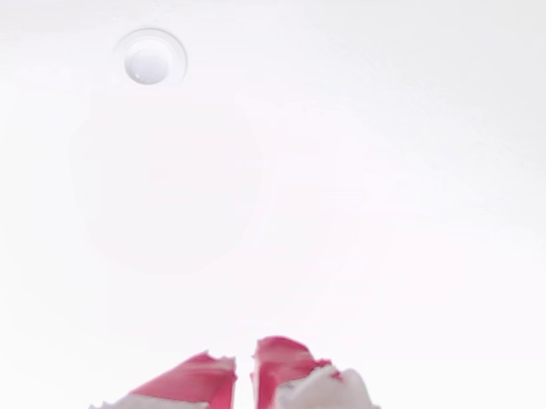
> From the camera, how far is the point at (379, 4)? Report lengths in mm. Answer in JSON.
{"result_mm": 759}
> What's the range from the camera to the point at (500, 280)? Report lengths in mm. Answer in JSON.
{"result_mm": 711}
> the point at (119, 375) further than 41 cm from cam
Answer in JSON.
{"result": true}
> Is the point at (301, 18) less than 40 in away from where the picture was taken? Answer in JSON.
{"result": true}
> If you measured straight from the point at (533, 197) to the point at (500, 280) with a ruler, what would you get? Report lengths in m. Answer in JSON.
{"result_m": 0.087}
